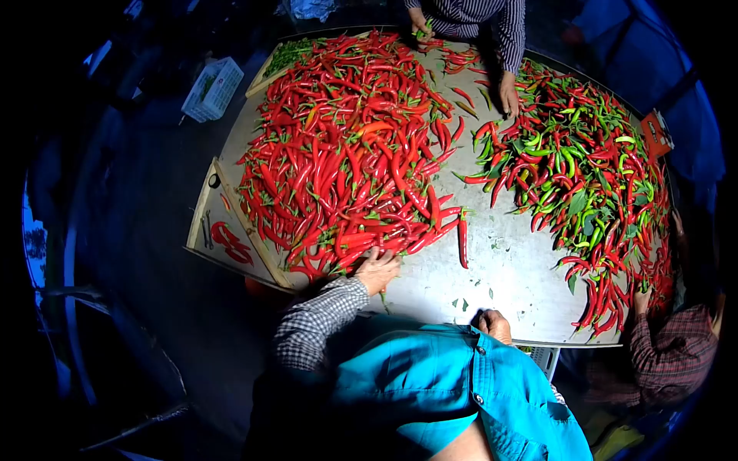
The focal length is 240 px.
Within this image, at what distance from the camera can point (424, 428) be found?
0.134 meters

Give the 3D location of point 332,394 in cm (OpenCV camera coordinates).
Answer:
(-4.0, 16.5, 19.9)

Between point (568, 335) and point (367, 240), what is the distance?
68.5 cm

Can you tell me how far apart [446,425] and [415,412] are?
1.43 inches

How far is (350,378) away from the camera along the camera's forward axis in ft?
0.742

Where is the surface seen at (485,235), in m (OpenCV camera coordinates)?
(0.317, 0.005, 0.603)

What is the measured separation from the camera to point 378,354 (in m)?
0.269

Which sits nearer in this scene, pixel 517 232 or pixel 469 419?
pixel 469 419

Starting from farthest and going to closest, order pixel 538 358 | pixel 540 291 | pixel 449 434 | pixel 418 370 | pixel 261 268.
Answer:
pixel 538 358 > pixel 261 268 > pixel 540 291 > pixel 418 370 > pixel 449 434

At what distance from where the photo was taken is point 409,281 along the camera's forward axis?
2.031ft

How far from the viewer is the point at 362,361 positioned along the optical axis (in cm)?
26.2

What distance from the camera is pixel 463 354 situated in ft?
0.793

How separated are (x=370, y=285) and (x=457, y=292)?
24.0 cm

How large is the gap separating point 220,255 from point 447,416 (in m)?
0.843

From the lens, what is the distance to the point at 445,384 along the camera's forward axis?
0.201 meters

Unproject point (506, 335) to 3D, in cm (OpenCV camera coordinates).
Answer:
(32.1, 24.1, 45.6)

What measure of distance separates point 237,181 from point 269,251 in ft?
1.035

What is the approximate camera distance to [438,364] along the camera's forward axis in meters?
0.226

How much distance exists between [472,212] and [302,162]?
1.649 ft

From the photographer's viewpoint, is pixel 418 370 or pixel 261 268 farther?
pixel 261 268

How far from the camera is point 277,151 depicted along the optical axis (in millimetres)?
675

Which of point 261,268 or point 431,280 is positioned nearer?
point 431,280

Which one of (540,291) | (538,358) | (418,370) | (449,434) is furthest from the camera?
(538,358)
